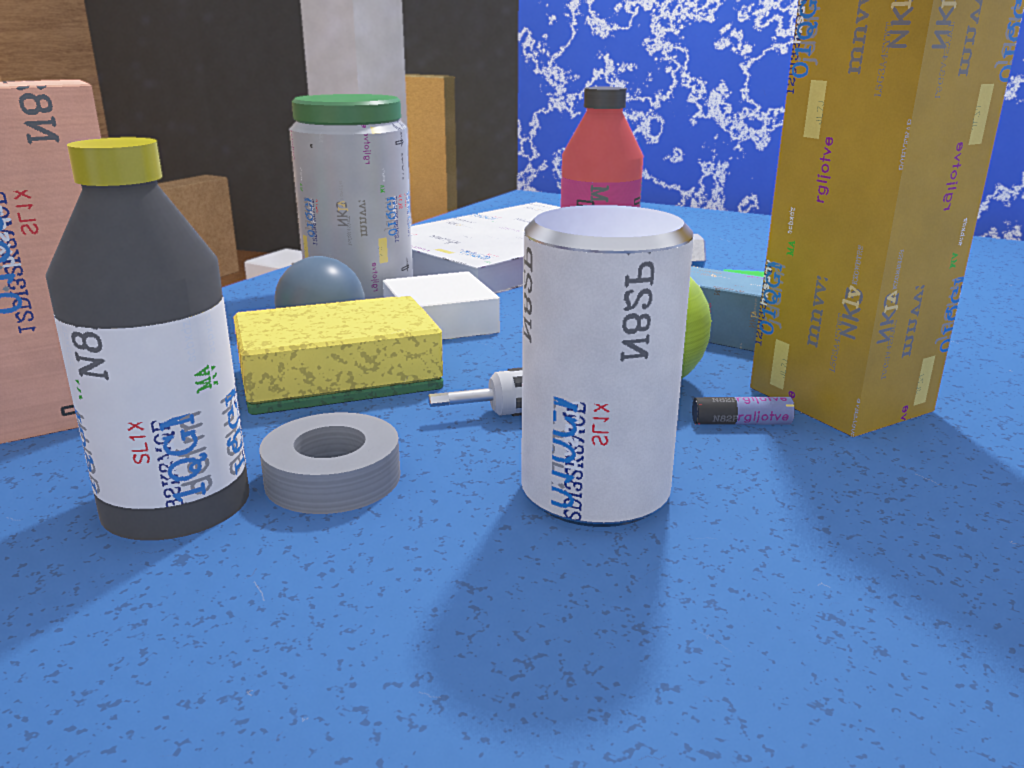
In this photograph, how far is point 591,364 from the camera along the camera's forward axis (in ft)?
1.038

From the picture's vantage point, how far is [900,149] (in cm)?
37.1

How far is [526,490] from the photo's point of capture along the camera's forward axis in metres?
0.362

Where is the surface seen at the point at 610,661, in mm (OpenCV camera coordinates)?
(32, 91, 275)

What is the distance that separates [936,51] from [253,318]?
36.7 centimetres

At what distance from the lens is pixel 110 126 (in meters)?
4.161

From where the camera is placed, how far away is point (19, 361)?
0.407 meters

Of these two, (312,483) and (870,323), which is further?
(870,323)

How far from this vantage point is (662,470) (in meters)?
0.346

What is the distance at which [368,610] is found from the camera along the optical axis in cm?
29.8

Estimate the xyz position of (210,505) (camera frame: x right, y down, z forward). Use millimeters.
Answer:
(-124, 50, 344)

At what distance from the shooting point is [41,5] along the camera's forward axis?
373.2cm

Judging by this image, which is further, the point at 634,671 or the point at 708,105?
the point at 708,105

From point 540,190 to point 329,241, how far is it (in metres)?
0.538

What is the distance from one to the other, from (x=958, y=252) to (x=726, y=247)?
38.2cm

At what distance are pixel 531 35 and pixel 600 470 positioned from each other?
32.05 inches

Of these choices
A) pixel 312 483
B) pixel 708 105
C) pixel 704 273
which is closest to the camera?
pixel 312 483
